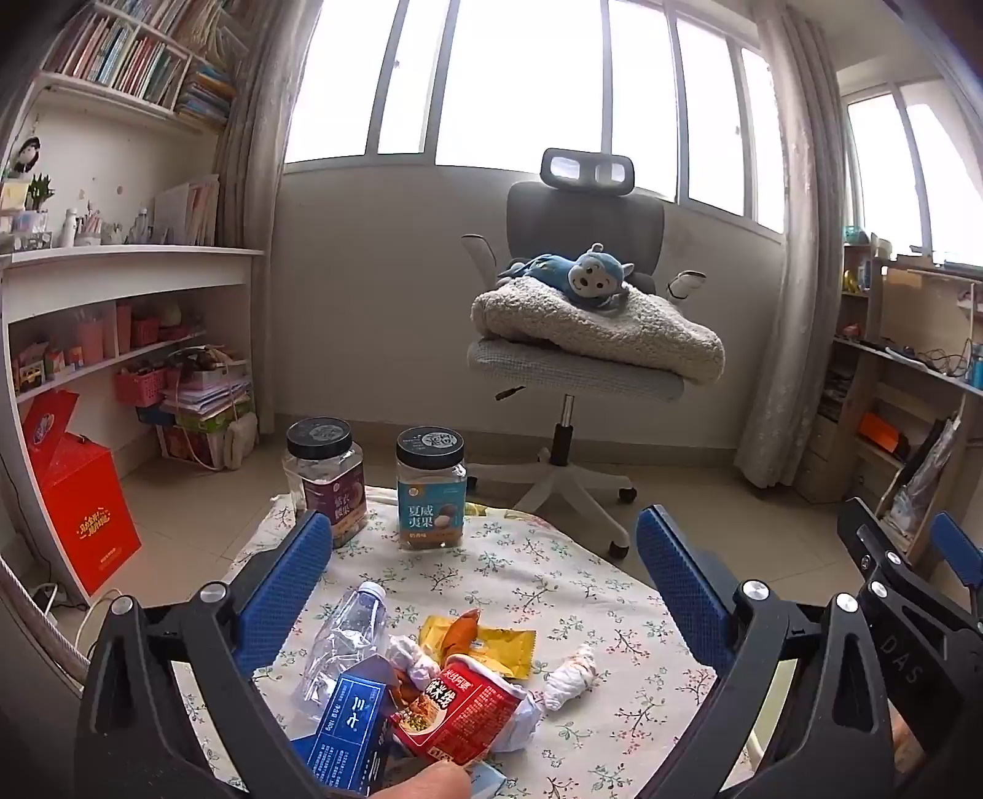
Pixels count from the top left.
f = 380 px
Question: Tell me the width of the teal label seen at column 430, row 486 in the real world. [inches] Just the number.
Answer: 3.5

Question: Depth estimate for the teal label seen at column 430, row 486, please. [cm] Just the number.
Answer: 48.2

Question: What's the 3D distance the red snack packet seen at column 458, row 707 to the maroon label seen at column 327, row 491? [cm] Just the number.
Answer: 33.3

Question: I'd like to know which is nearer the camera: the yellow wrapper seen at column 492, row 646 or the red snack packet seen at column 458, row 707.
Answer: red snack packet

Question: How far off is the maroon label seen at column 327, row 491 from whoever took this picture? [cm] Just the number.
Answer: 45.9

